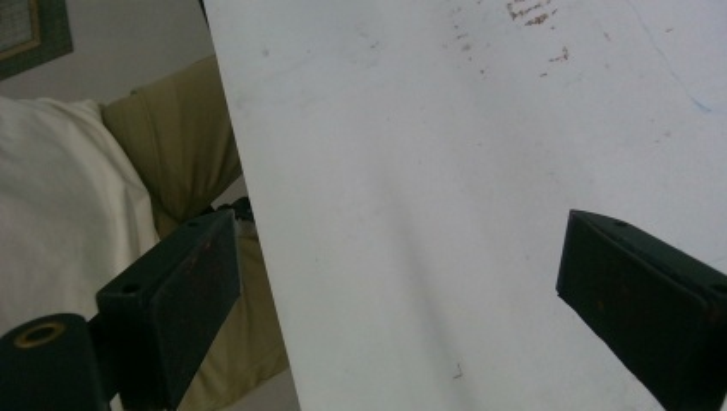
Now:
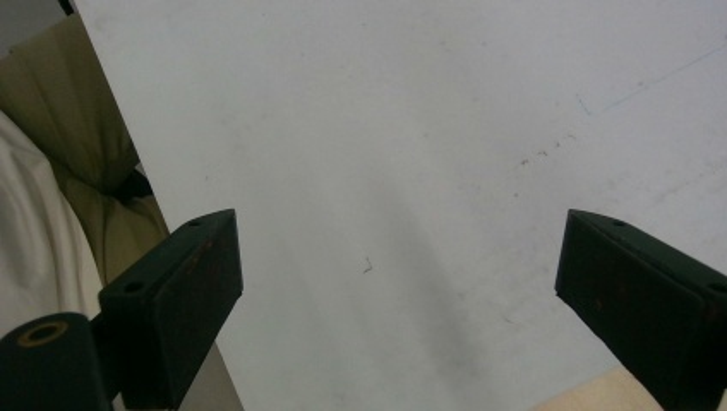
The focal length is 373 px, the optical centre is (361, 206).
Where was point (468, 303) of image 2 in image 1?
out of view
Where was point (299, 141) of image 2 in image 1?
[408, 240]
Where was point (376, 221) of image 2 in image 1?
[472, 331]
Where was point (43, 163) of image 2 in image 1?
[145, 199]
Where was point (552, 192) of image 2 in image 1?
hidden
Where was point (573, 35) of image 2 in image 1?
[684, 186]
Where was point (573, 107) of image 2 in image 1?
hidden
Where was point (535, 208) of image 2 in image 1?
hidden
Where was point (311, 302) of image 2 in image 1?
[399, 398]
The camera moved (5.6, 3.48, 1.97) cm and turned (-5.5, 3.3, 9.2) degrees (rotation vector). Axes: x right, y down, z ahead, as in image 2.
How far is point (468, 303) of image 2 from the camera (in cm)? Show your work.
In image 1: out of view, so can't triangulate
Depth ~ 20.8 cm
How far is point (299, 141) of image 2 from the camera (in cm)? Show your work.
In image 1: (408, 240)
Lens distortion: small
Corrected for the turn = (408, 240) rotated by (5.5, -3.3, -9.2) degrees = (388, 198)
Shift in x = 388 - 299 = 89 px
Pixels from centre = 388 - 361 = 27 px
Depth = (focal length * move right - pixels from centre * move ahead) / shift = (373 * 5.6 - 27 * 1.97) / 89 = (2088.8 - 53.19) / 89 = 2035.61 / 89 = 22.9 cm
